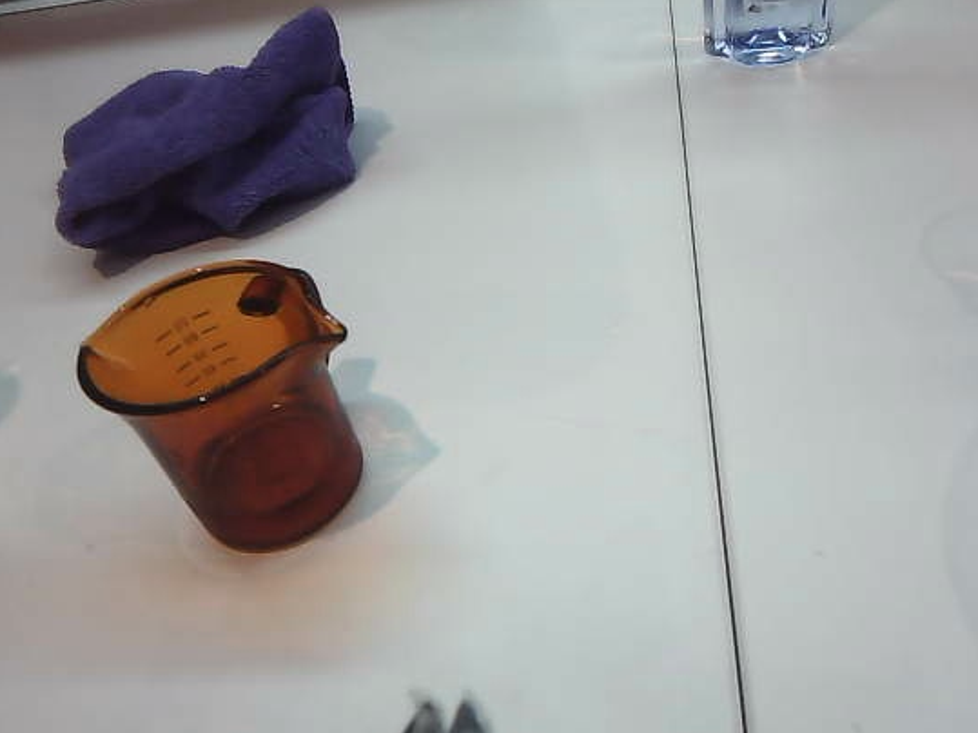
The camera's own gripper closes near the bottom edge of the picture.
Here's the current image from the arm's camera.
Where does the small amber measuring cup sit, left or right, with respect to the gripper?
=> Horizontally, the small amber measuring cup is offset from the gripper to the left.
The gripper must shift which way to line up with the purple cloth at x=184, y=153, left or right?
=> With the gripper as reference, the purple cloth sits to the left.
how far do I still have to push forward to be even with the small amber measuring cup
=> The gripper's remaining advance to be level with the small amber measuring cup is 14.3 cm.
